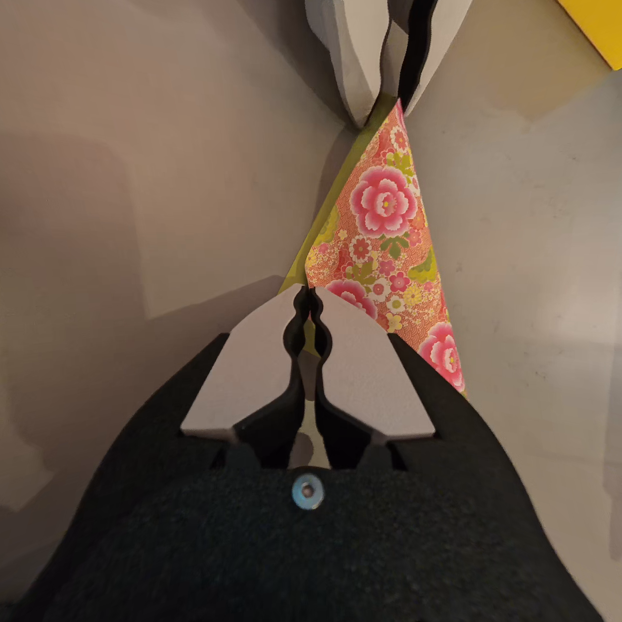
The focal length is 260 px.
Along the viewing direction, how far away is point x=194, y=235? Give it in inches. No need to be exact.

5 inches.

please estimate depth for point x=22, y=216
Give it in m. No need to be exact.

Point x=22, y=216 sits about 0.10 meters away.

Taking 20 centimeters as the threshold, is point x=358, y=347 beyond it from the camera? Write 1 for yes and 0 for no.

0

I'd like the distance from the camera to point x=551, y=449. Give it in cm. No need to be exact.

About 22 centimeters.

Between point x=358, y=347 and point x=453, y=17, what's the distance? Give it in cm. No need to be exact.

About 16 centimeters.

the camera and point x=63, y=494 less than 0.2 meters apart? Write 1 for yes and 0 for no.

1

